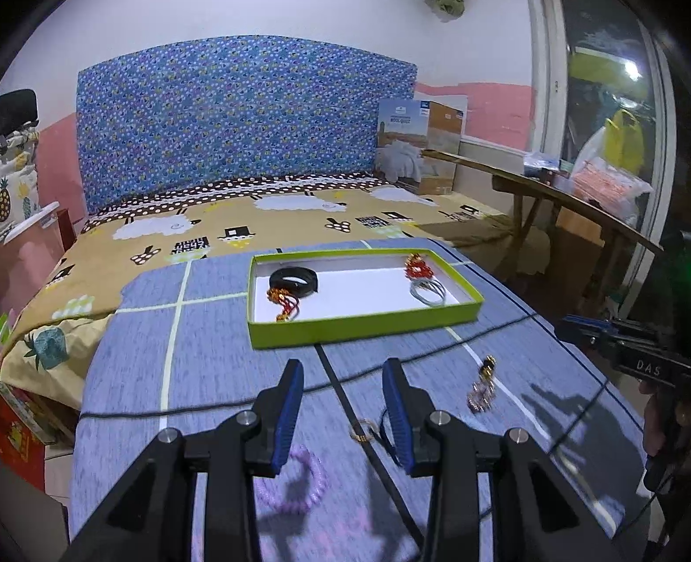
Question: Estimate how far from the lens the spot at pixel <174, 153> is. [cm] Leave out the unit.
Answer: 101.6

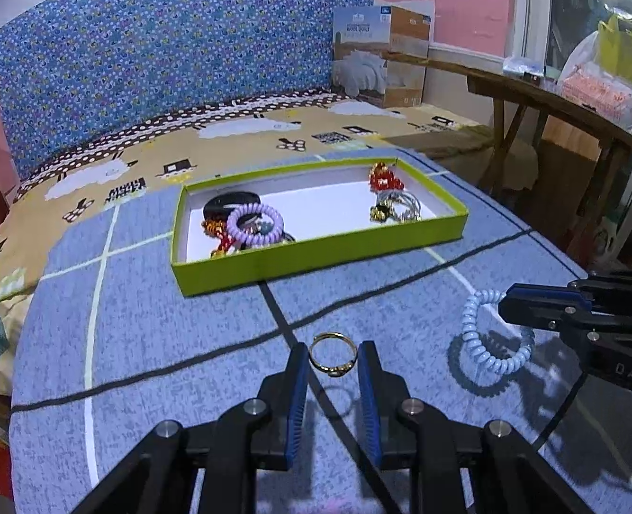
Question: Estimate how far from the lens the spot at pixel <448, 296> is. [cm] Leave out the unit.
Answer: 21.9

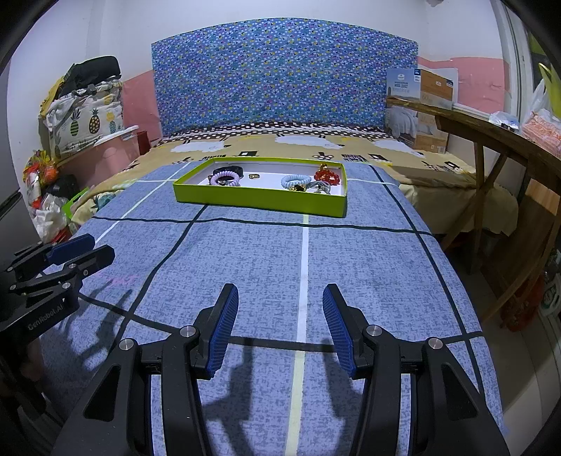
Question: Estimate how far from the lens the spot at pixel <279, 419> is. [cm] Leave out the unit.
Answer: 9.9

